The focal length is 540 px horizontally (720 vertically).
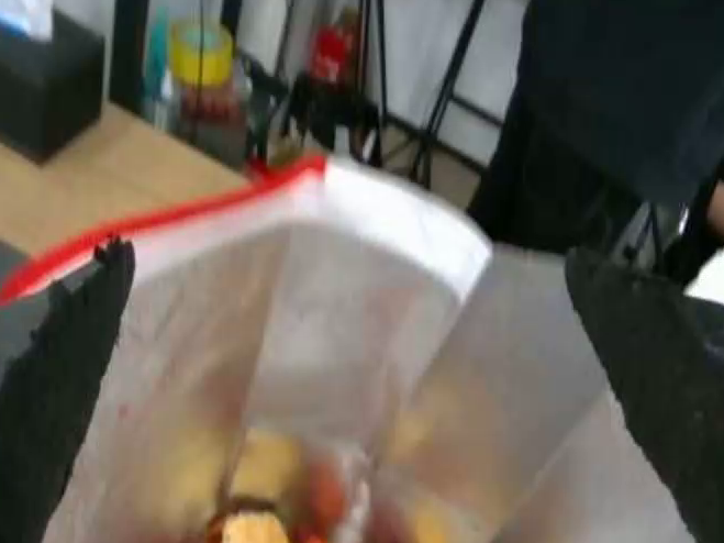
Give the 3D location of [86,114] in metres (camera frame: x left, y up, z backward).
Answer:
(0.359, 0.153, -0.662)

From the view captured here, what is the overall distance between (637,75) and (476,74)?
1704mm

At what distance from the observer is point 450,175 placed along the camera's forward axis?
8.653 ft

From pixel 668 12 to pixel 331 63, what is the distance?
1.842m

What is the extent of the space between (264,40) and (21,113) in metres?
1.261

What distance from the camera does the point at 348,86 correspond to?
2.565 meters

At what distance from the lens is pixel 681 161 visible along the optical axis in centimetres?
88.6

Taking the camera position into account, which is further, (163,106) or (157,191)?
(163,106)

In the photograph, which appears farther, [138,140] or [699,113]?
[699,113]

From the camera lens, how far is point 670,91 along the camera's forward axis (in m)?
0.853

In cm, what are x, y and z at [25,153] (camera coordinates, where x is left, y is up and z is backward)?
(40.2, 10.6, -60.1)

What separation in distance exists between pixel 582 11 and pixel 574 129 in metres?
0.146

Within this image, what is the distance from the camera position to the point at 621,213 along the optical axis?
97.9 cm

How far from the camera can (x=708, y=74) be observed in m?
0.826

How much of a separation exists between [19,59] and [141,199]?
0.175 metres

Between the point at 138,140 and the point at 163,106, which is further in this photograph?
the point at 163,106

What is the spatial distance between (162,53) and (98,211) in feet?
1.488

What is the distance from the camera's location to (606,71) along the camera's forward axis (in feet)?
2.950

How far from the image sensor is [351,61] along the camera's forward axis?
2539 mm

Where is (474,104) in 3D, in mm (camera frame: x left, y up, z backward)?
(-525, 591, -2571)

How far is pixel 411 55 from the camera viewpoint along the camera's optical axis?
8.641 ft
